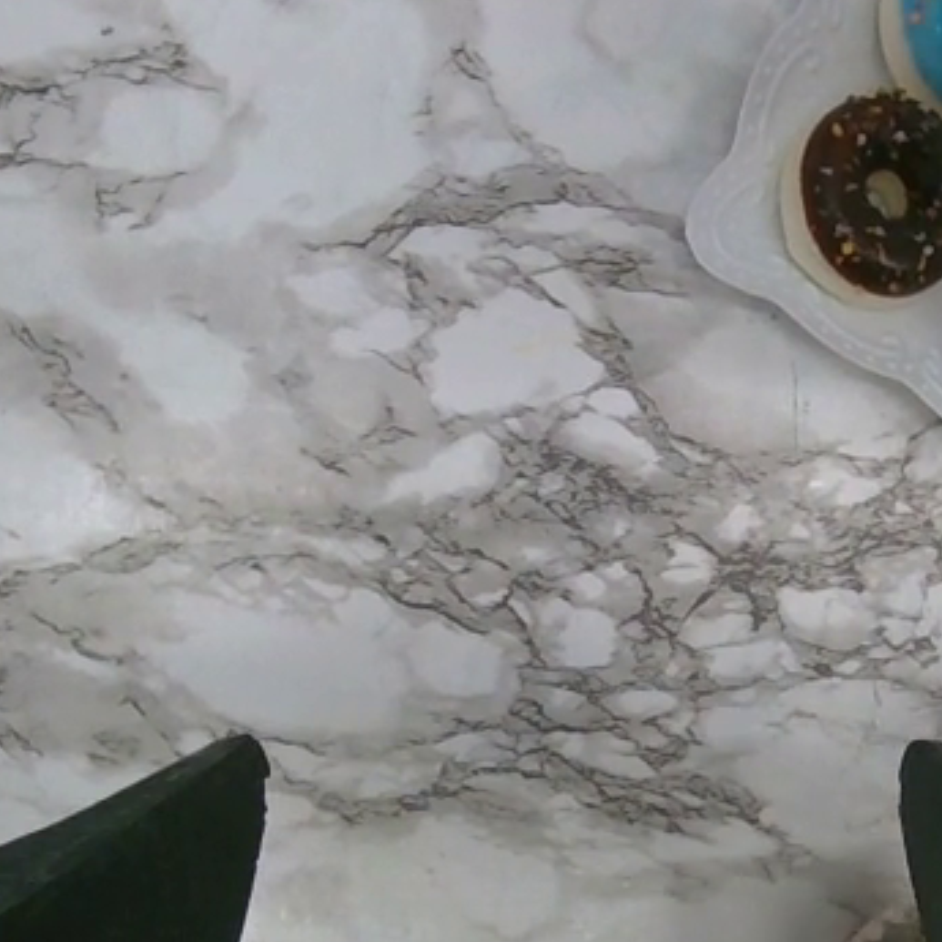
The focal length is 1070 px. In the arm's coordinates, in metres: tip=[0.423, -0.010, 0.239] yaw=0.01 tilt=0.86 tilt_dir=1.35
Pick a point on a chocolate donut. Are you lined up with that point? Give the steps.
Chocolate donut: pixel (883, 176)
Going straight down, the gripper lands at: (441, 658)
Gap right in the picture ≈ 0.145 m
Gap up in the picture ≈ 0.162 m
Picture right, in the arm's axes = (cos(yaw), sin(yaw)) = (cos(0.01), sin(0.01)) = (1.000, 0.010)
Picture up, in the arm's axes = (-sin(yaw), cos(yaw)) = (-0.010, 1.000)
Move = gap right × picture right + gap up × picture up = 0.145 × (1.000, 0.010) + 0.162 × (-0.010, 1.000) = (0.143, 0.163) m
Goal = tip + move = (0.423, -0.010) + (0.143, 0.163) = (0.566, 0.153) m
Length of the move = √(0.143² + 0.163²) = 0.217 m
Lined up (within 0.02 m)? 0.217 ≥ 0.02, so no
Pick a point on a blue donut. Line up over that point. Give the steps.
Blue donut: pixel (932, 25)
Going straight down, the gripper lands at: (441, 658)
Gap right in the picture ≈ 0.156 m
Gap up in the picture ≈ 0.207 m
Picture right, in the arm's axes = (cos(yaw), sin(yaw)) = (cos(0.01), sin(0.01)) = (1.000, 0.010)
Picture up, in the arm's axes = (-sin(yaw), cos(yaw)) = (-0.010, 1.000)
Move = gap right × picture right + gap up × picture up = 0.156 × (1.000, 0.010) + 0.207 × (-0.010, 1.000) = (0.154, 0.209) m
Goal = tip + move = (0.423, -0.010) + (0.154, 0.209) = (0.577, 0.199) m
Length of the move = √(0.154² + 0.209²) = 0.260 m
Lined up to begin with (within 0.02 m)? 0.260 ≥ 0.02, so no
